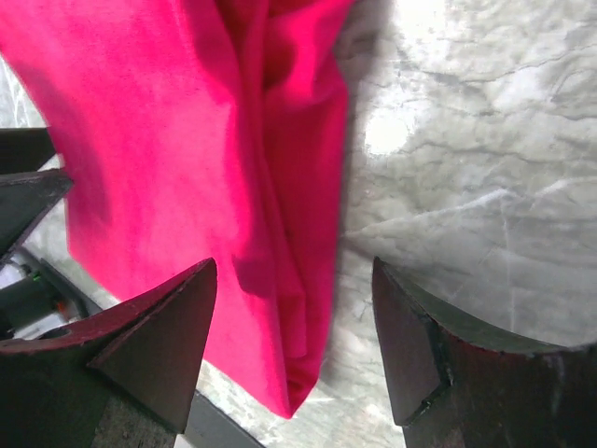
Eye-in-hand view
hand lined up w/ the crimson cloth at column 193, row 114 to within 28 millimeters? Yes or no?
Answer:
no
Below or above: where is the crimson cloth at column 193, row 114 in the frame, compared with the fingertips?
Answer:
above
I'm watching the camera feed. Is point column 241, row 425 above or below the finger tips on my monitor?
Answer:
below
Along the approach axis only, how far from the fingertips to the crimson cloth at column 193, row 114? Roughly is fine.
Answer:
1 inch
